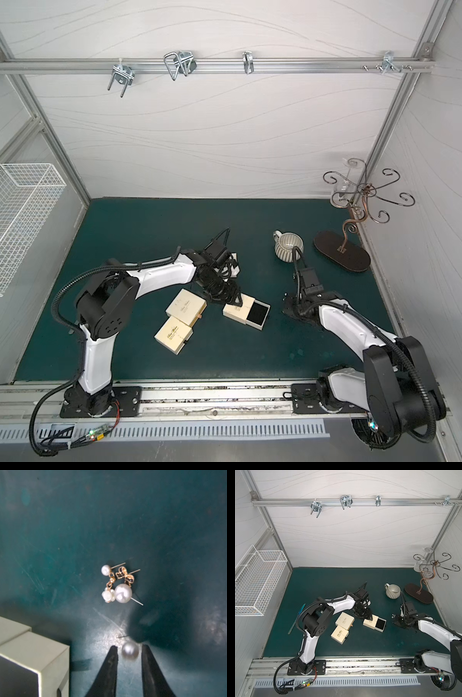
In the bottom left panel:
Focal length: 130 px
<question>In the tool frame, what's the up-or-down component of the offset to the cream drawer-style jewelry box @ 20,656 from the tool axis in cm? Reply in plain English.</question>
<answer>In the wrist camera image, the vertical offset of the cream drawer-style jewelry box @ 20,656 from the gripper's pointing line is 1.1cm down.</answer>
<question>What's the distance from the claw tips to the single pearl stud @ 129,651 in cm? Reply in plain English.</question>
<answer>The single pearl stud @ 129,651 sits 1.8cm from the gripper's fingertips.</answer>
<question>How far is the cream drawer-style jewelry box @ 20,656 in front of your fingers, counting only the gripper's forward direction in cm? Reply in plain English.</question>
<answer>Only counting the approach direction, the cream drawer-style jewelry box @ 20,656 is forward of the fingertip plane by 0.6cm.</answer>
